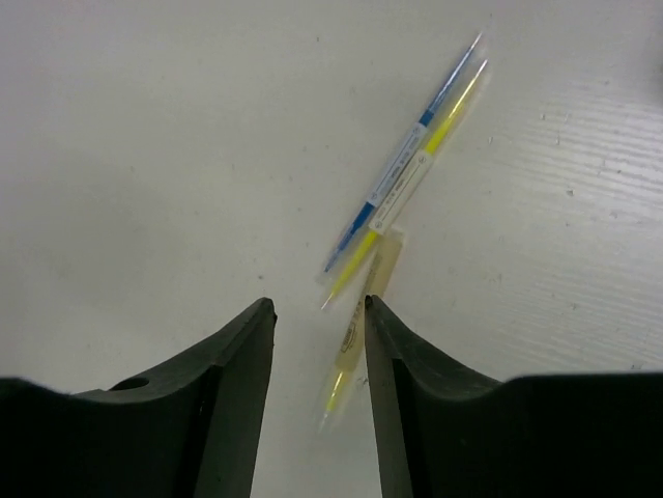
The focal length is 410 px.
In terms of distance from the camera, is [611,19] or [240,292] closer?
[611,19]

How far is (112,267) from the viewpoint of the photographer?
11.76 inches

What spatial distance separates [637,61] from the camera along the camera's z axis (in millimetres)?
178

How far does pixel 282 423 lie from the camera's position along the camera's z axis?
241 millimetres

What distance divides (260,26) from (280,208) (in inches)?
4.61

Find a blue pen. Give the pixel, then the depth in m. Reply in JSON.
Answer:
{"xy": [386, 187], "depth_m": 0.215}

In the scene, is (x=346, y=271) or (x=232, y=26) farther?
(x=232, y=26)

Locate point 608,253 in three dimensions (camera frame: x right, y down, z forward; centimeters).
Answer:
(12.2, 0.1, 18.0)

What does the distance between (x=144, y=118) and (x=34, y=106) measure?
12.9cm

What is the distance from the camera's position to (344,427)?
226 millimetres

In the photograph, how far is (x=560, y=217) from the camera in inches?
7.40

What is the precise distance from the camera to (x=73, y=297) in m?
0.314

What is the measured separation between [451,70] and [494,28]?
0.028m

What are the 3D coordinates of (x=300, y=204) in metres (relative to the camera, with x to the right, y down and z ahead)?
(-0.019, -0.028, 0.241)

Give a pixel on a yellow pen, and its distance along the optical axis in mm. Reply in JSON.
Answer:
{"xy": [439, 136], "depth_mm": 207}

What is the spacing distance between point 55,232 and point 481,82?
1.076ft

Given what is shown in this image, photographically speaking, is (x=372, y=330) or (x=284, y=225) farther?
(x=284, y=225)

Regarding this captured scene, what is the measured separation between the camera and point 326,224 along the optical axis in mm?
234

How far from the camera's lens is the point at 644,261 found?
0.574 feet
